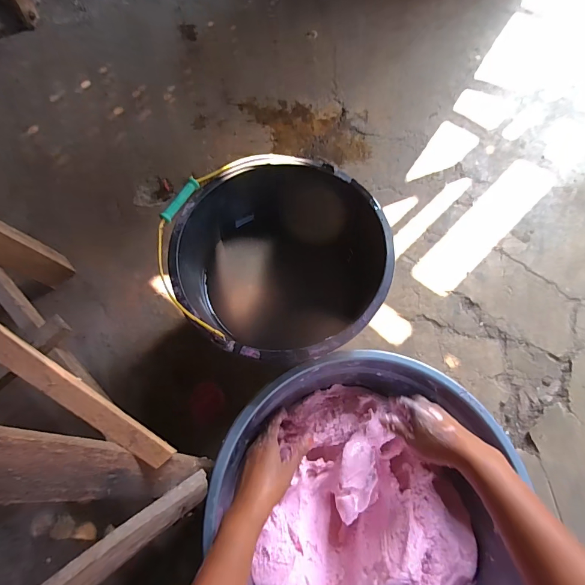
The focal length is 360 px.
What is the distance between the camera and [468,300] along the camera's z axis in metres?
0.757

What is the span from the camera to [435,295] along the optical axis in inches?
29.86

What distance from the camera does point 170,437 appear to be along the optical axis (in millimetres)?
686

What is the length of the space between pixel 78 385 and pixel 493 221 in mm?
848

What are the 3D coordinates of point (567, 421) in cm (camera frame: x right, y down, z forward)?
(50.2, 23.6, 66.1)

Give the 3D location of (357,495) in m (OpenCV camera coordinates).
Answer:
(0.092, 0.289, 0.515)

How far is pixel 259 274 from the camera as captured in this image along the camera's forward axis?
676mm

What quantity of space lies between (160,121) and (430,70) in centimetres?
75.7

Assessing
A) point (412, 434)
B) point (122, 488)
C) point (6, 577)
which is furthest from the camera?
point (6, 577)

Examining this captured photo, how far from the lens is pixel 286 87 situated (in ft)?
3.289

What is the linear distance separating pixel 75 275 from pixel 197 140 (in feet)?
1.455

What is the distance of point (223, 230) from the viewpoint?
0.637m

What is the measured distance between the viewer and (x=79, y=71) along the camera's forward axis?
3.419 ft

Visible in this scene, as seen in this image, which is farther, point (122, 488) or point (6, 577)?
point (6, 577)

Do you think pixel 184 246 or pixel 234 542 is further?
pixel 184 246

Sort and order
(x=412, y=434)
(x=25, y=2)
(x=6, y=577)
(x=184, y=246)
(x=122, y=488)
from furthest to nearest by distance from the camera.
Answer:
1. (x=25, y=2)
2. (x=6, y=577)
3. (x=184, y=246)
4. (x=412, y=434)
5. (x=122, y=488)

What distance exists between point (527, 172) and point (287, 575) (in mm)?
959

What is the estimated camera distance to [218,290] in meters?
0.669

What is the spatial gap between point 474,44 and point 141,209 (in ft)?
3.428

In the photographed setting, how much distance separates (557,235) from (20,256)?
106.9cm

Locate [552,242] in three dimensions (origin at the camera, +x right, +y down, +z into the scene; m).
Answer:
(0.571, -0.110, 0.796)

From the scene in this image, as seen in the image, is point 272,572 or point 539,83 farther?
point 539,83

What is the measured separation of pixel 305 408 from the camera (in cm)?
58.9
